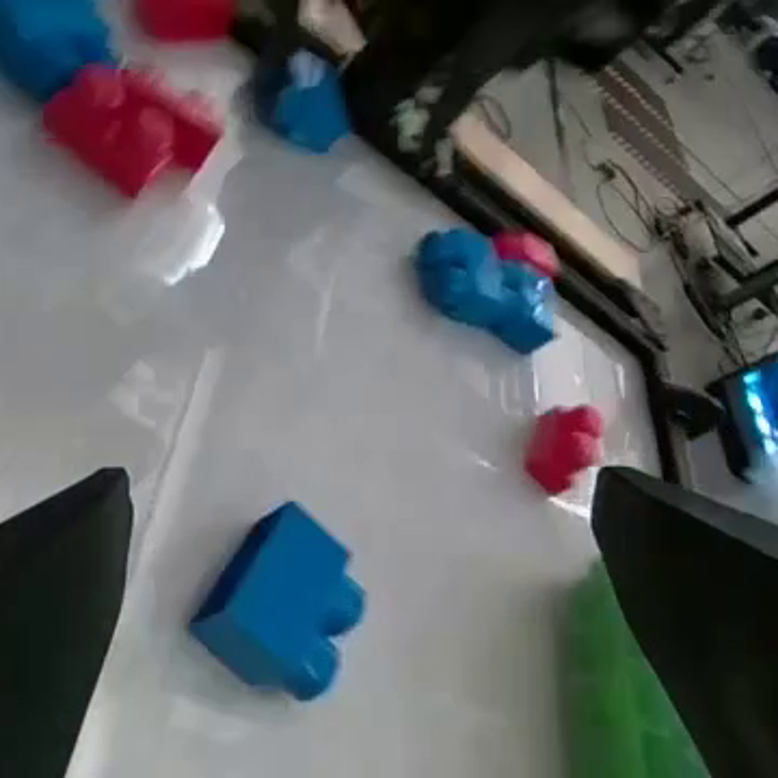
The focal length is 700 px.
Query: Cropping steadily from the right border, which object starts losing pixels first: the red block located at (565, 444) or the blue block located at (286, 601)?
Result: The red block
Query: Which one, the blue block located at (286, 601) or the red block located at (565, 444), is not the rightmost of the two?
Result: The blue block
